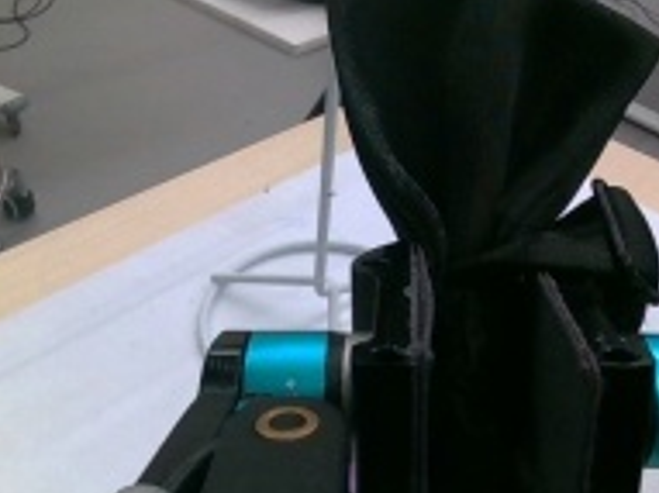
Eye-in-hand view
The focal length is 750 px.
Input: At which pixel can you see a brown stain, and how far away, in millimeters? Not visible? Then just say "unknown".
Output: unknown
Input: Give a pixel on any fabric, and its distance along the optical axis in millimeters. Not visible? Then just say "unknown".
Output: (488, 81), 87 millimetres
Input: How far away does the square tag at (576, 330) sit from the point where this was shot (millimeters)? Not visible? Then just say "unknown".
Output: unknown
